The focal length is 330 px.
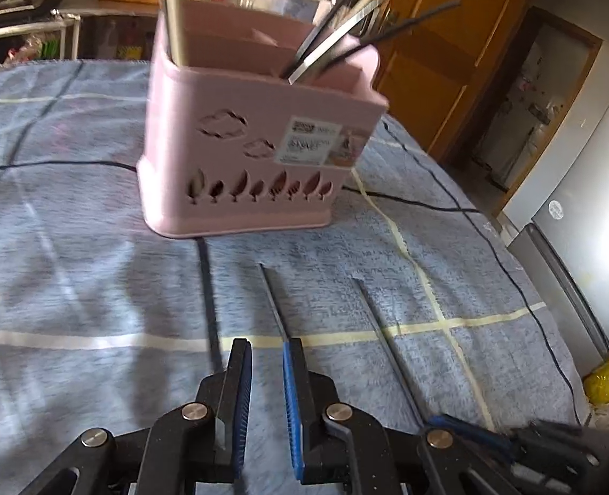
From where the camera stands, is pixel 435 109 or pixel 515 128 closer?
pixel 435 109

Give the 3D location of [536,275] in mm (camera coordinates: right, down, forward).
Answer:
(695, 73, 795)

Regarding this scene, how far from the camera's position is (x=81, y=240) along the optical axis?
0.164 m

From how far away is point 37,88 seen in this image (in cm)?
27.5

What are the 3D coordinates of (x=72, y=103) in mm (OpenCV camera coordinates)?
(-249, -165, 269)

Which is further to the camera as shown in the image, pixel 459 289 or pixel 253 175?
pixel 459 289

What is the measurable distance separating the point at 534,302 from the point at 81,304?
42.5 cm

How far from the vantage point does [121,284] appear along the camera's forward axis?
15.6cm

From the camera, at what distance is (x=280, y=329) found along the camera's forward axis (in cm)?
17.9

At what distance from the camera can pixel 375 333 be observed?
20.2 centimetres

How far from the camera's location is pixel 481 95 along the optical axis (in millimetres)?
1547

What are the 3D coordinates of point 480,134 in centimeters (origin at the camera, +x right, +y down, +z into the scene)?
(182.4, -116.0, 289.3)

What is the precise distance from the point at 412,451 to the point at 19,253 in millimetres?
212

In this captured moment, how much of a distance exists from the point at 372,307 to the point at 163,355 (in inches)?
5.41

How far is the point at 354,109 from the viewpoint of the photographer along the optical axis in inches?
7.60

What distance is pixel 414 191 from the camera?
37.8 centimetres

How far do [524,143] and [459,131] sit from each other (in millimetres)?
2288

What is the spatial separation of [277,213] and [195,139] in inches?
3.55

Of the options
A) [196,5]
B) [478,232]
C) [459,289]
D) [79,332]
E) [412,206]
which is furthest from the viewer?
[478,232]

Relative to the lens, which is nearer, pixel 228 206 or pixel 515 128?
pixel 228 206

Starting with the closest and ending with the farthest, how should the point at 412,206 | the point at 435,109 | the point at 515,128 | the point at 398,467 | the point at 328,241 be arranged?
the point at 398,467 → the point at 328,241 → the point at 412,206 → the point at 435,109 → the point at 515,128

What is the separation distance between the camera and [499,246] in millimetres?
372

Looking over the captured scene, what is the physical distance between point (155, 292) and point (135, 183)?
0.336ft
